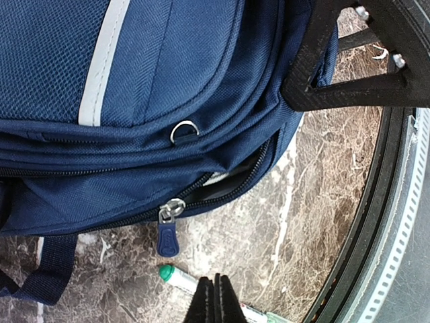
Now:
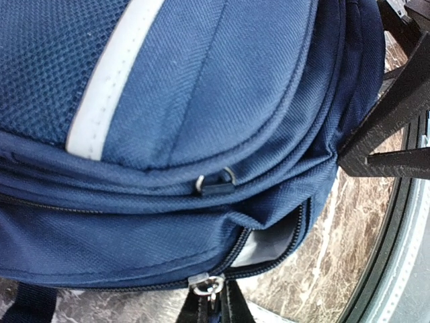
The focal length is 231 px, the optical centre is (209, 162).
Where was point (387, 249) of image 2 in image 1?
[367, 237]
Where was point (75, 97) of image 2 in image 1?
moved
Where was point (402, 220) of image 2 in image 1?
[384, 206]
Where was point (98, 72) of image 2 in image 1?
moved
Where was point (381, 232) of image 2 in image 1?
[357, 219]
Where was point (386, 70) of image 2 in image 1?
[359, 51]
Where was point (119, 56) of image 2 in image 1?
moved
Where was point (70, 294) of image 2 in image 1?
hidden
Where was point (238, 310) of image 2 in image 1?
on the gripper
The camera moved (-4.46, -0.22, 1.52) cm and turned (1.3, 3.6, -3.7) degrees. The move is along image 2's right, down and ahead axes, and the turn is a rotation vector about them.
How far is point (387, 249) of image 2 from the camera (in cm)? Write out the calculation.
Same point in image 1: (367, 237)
Lens distortion: too large to triangulate
Estimated depth ≈ 17.9 cm
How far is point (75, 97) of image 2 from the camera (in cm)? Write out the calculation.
Same point in image 1: it moved, so can't triangulate
Estimated depth ≈ 5.5 cm
